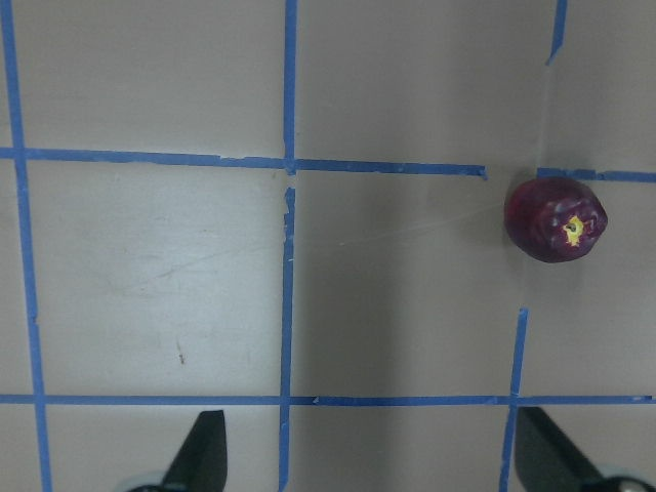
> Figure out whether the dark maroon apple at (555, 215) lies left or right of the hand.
Pretty sure it's right.
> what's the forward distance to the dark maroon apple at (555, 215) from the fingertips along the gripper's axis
Roughly 241 mm ahead of the tips.
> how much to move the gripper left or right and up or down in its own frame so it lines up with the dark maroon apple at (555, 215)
Move 174 mm right and 59 mm up.
